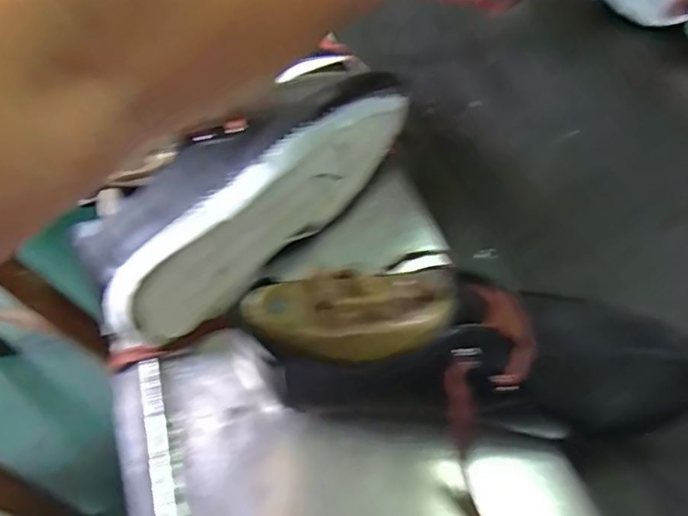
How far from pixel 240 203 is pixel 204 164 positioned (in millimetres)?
55

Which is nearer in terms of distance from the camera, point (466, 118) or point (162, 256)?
point (162, 256)

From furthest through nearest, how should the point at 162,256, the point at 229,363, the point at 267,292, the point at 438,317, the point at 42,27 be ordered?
1. the point at 229,363
2. the point at 162,256
3. the point at 267,292
4. the point at 438,317
5. the point at 42,27

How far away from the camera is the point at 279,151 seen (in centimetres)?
34.5

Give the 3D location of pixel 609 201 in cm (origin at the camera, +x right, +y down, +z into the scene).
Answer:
(23.9, -5.0, 46.5)

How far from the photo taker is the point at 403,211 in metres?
0.471

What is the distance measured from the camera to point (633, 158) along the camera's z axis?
0.513 m

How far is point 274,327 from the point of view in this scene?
27.6 centimetres

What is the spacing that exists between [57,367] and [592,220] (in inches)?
43.23

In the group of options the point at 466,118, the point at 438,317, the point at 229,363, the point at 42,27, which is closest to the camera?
the point at 42,27

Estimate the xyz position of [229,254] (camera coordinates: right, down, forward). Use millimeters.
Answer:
(-77, -3, 364)

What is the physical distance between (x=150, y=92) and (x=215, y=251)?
140 millimetres

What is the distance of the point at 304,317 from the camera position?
10.85 inches

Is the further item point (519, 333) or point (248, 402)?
point (248, 402)

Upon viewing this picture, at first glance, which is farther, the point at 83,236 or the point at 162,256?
the point at 83,236

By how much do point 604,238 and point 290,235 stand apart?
0.270 metres

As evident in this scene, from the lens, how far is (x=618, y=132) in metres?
0.539

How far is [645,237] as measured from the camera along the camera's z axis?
44.4 cm

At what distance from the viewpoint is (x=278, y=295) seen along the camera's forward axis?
289mm

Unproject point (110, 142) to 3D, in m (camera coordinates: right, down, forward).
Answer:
(-0.097, -0.048, 0.225)

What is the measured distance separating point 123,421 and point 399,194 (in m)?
0.281

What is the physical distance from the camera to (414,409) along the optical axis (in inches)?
12.43

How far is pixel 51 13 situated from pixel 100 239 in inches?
7.22
